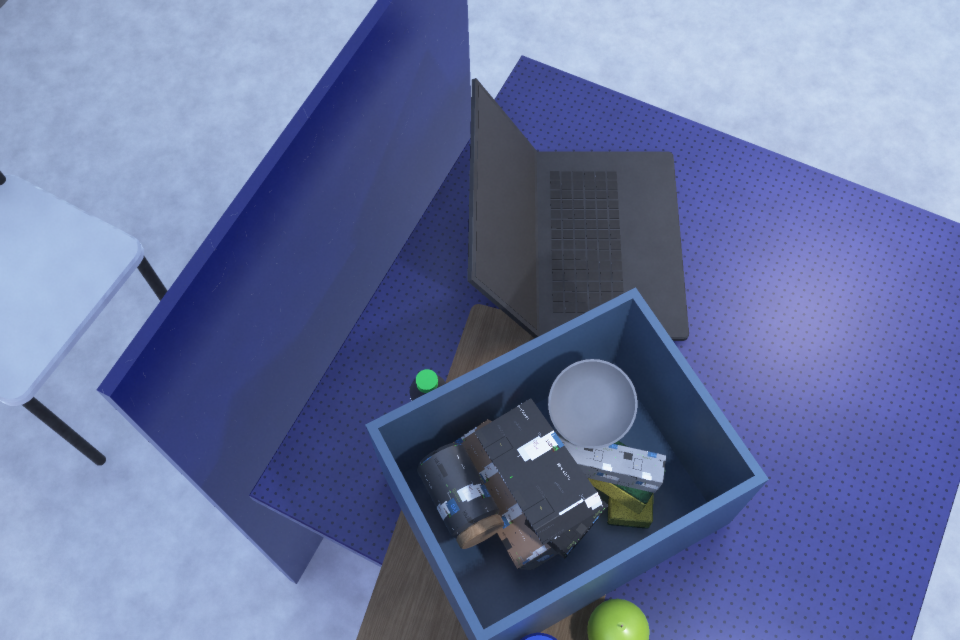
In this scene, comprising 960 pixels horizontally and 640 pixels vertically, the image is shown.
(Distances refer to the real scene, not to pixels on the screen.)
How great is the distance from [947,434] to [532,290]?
648 millimetres

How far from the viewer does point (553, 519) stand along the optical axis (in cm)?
114.0

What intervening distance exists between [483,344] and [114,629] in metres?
1.294

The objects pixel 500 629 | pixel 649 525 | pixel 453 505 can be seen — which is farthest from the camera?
pixel 649 525

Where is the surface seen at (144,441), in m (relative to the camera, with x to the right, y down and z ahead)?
(-0.835, 0.302, 2.416)

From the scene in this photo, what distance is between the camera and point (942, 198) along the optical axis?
2.685 meters

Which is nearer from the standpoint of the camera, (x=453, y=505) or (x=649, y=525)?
(x=453, y=505)

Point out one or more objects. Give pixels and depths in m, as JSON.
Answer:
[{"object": "box", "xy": [539, 471], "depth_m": 1.190}, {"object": "laptop", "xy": [570, 226], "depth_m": 1.576}]

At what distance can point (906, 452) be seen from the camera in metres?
1.418

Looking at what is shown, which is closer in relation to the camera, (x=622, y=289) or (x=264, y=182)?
(x=264, y=182)

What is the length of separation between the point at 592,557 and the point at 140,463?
1435 millimetres

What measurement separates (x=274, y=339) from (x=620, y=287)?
0.556 metres

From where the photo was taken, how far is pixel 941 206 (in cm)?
267.4

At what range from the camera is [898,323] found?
59.36 inches

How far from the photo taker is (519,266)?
1.477m

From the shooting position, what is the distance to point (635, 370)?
55.57 inches

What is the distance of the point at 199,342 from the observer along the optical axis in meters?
1.320

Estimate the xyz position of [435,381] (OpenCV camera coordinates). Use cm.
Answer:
(-6.1, 8.4, 132.8)
